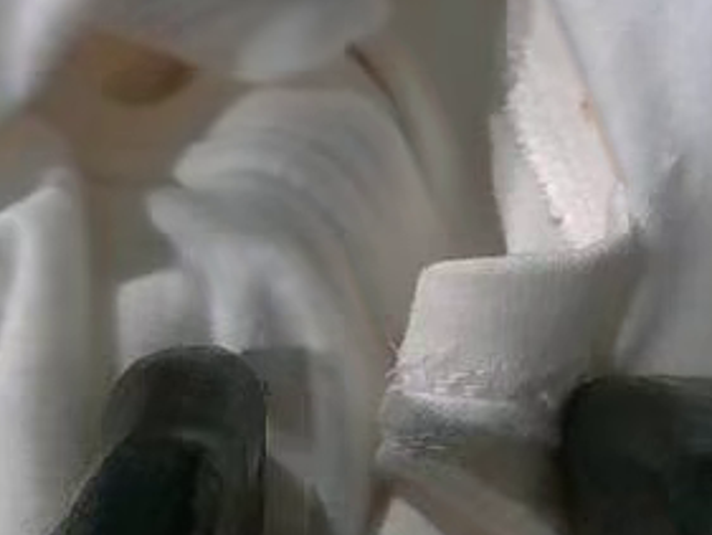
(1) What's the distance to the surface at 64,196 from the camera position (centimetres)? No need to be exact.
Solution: 11cm.
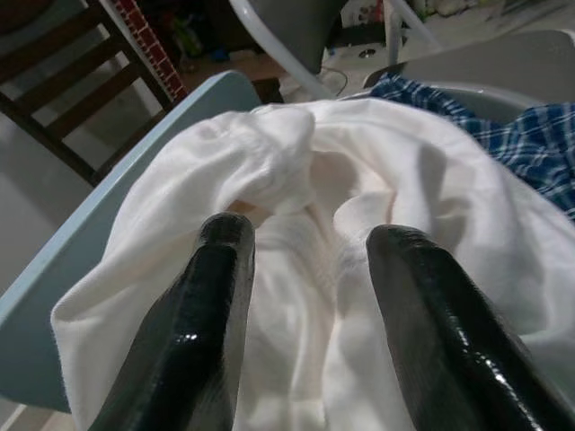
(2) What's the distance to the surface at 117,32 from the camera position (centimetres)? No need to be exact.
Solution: 101cm.
